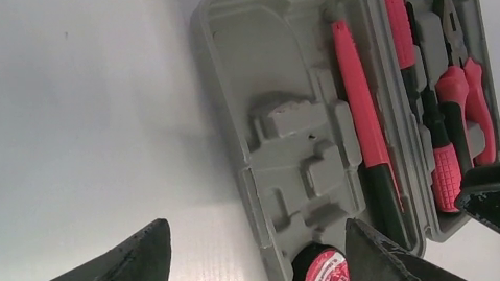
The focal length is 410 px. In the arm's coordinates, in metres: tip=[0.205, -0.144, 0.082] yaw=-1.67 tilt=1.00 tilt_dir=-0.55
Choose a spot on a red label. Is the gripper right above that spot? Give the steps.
Red label: pixel (328, 280)
Going straight down, the gripper lands at: (177, 213)
Gap right in the picture ≈ 0.090 m
Gap up in the picture ≈ -0.045 m
Picture right, in the arm's axes = (cos(yaw), sin(yaw)) = (cos(-1.67), sin(-1.67)) = (-0.099, -0.995)
Picture up, in the arm's axes = (-sin(yaw), cos(yaw)) = (0.995, -0.099)
Move = gap right × picture right + gap up × picture up = 0.090 × (-0.099, -0.995) + (-0.045) × (0.995, -0.099) = (-0.054, -0.085) m
New position = tip + move = (0.205, -0.144) + (-0.054, -0.085) = (0.151, -0.229) m
Distance to move = √((-0.054)² + (-0.085)²) = 0.101 m
Lined up (within 0.02 m)? 0.101 ≥ 0.02, so no
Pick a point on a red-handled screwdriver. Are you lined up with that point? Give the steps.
Red-handled screwdriver: pixel (446, 178)
Going straight down, the gripper lands at: (177, 213)
Gap right in the picture ≈ 0.205 m
Gap up in the picture ≈ 0.015 m
Picture right, in the arm's axes = (cos(yaw), sin(yaw)) = (cos(-1.67), sin(-1.67)) = (-0.099, -0.995)
Picture up, in the arm's axes = (-sin(yaw), cos(yaw)) = (0.995, -0.099)
Move = gap right × picture right + gap up × picture up = 0.205 × (-0.099, -0.995) + 0.015 × (0.995, -0.099) = (-0.005, -0.205) m
New position = tip + move = (0.205, -0.144) + (-0.005, -0.205) = (0.200, -0.349) m
Distance to move = √((-0.005)² + (-0.205)²) = 0.205 m
Lined up (within 0.02 m)? 0.205 ≥ 0.02, so no
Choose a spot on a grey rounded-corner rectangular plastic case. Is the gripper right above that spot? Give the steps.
Grey rounded-corner rectangular plastic case: pixel (265, 55)
Going straight down, the gripper lands at: (177, 213)
Gap right in the picture ≈ 0.051 m
Gap up in the picture ≈ 0.089 m
Picture right, in the arm's axes = (cos(yaw), sin(yaw)) = (cos(-1.67), sin(-1.67)) = (-0.099, -0.995)
Picture up, in the arm's axes = (-sin(yaw), cos(yaw)) = (0.995, -0.099)
Move = gap right × picture right + gap up × picture up = 0.051 × (-0.099, -0.995) + 0.089 × (0.995, -0.099) = (0.084, -0.060) m
New position = tip + move = (0.205, -0.144) + (0.084, -0.060) = (0.289, -0.204) m
Distance to move = √(0.084² + (-0.060)²) = 0.103 m
Lined up (within 0.02 m)? 0.103 ≥ 0.02, so no
